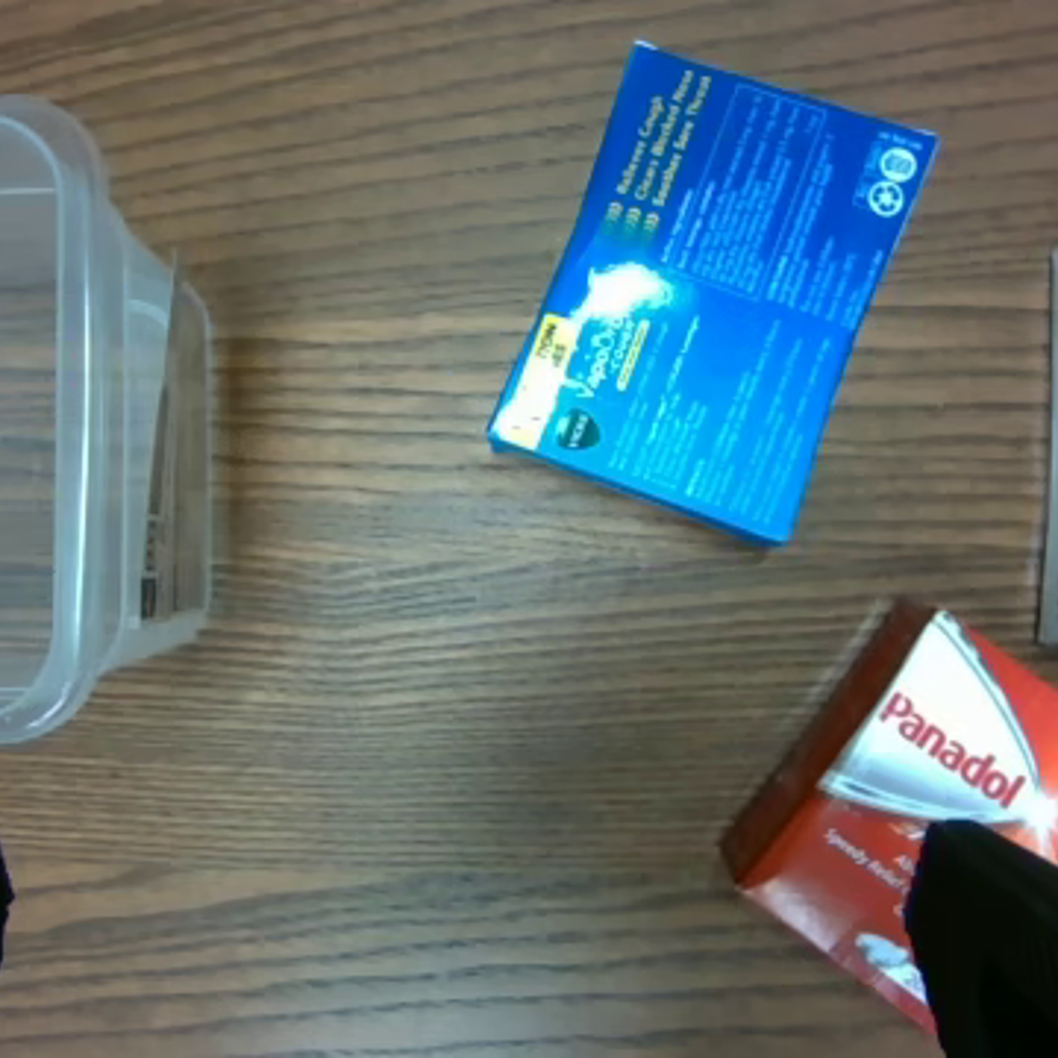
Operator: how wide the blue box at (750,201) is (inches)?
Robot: approximately 3.0 in
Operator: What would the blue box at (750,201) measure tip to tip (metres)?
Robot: approximately 0.112 m
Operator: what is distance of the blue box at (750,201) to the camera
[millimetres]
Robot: approximately 245 mm
